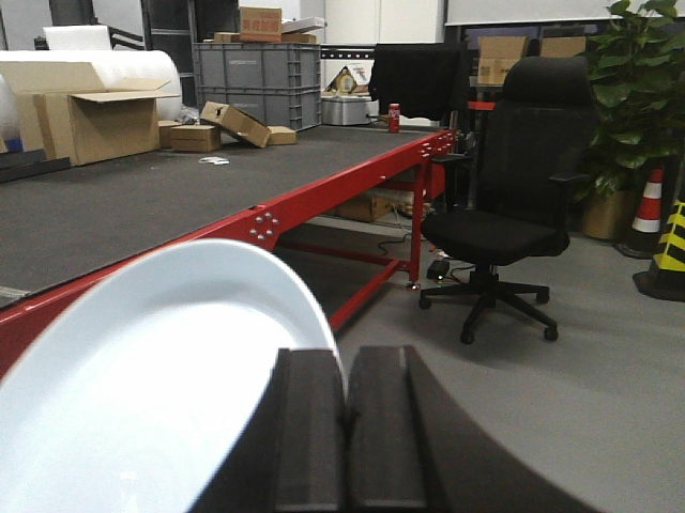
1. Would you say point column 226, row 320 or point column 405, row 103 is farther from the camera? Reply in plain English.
Farther: point column 405, row 103
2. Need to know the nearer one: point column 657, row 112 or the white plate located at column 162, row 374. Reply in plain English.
The white plate located at column 162, row 374 is closest.
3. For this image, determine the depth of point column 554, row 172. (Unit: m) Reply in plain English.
I'd say 2.21 meters.
